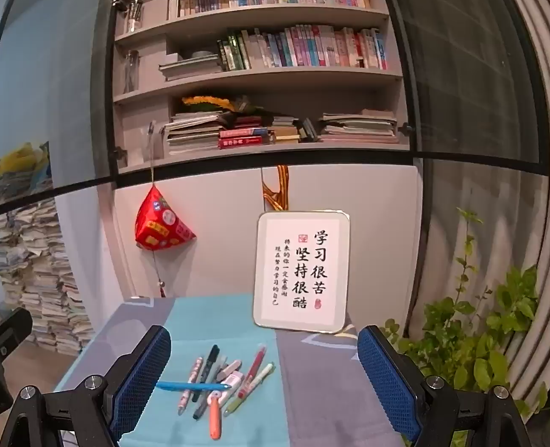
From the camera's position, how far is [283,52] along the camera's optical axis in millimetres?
818

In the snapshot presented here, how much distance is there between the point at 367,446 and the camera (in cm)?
22.0

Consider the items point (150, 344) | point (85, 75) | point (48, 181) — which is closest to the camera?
point (150, 344)

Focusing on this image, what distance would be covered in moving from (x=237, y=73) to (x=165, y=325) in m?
0.758

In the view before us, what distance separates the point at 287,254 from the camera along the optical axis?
519 millimetres

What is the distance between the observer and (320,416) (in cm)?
28.3

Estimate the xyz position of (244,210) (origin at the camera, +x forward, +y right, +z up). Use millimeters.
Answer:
(796, -92, 41)

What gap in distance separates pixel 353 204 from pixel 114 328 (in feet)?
2.475

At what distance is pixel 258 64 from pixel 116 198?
0.688 m

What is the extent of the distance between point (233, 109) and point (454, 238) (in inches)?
34.25

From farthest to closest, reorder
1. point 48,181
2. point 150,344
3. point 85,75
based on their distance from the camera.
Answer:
point 48,181 → point 85,75 → point 150,344

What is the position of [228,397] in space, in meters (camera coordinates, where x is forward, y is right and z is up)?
(0.317, -0.068, -0.252)

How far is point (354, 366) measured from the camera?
37.5cm

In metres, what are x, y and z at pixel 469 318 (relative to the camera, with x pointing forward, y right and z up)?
(0.516, 0.521, -0.229)

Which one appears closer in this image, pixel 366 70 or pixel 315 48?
pixel 366 70

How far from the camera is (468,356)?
1.438ft

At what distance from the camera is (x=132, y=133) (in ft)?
2.668

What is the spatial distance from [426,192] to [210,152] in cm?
73.4

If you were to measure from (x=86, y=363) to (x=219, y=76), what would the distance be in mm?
861

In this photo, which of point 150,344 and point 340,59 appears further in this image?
point 340,59

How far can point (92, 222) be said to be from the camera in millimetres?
727

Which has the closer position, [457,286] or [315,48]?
[457,286]

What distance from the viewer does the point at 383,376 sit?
78 millimetres
